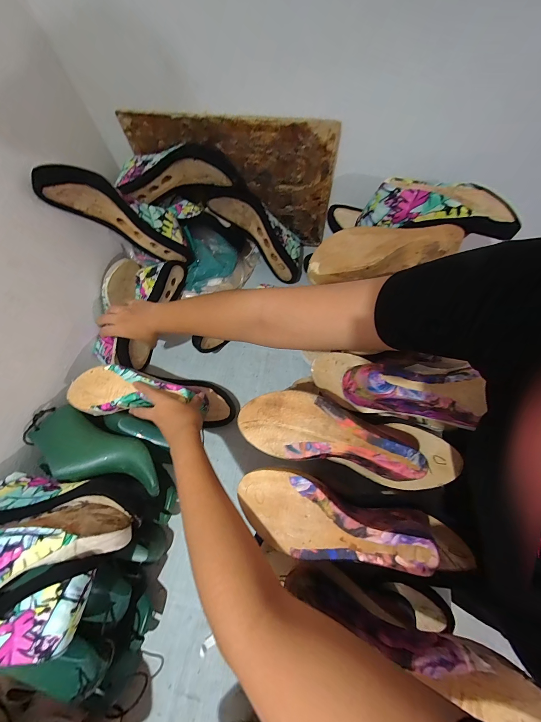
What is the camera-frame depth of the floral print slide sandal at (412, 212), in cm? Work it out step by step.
Edge pixels: (329, 209), (519, 218)
True span parallel to the image plane ≈ 31.1 cm
Apparent span = √((519 - 329)² + (218 - 209)²) = 190 px
Focal length ≈ 280 px
Depth = focal length × true span / apparent span = 280 × 31.1 / 190 = 45.8 cm
